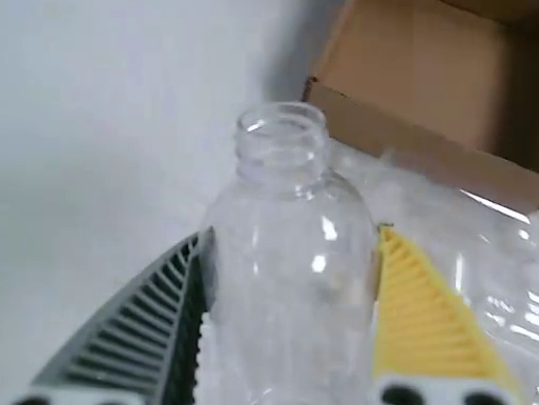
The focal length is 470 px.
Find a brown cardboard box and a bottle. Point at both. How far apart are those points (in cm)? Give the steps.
Brown cardboard box: at (454, 65), depth ≈ 34.5 cm
Bottle: at (257, 239), depth ≈ 11.4 cm
Offset across the image ≈ 16.4 cm
Depth offset = 34.5 - 11.4 = 23.1 cm
Total distance = sqrt(offset across the image^2 + depth offset^2) = sqrt(16.4^2 + 23.1^2) = 28.3 cm
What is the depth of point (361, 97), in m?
0.33
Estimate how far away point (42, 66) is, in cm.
32.5
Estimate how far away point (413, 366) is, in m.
0.08
